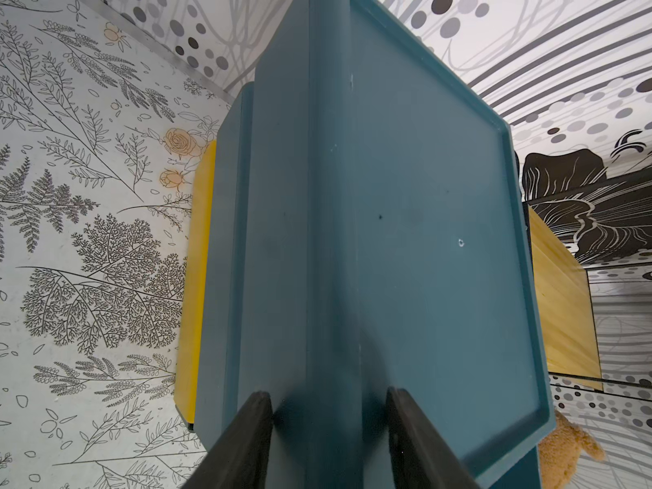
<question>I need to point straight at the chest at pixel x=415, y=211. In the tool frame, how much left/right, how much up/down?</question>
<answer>4.5cm to the right; 4.1cm up</answer>
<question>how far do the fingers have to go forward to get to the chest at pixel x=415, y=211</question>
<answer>around 6.6cm</answer>
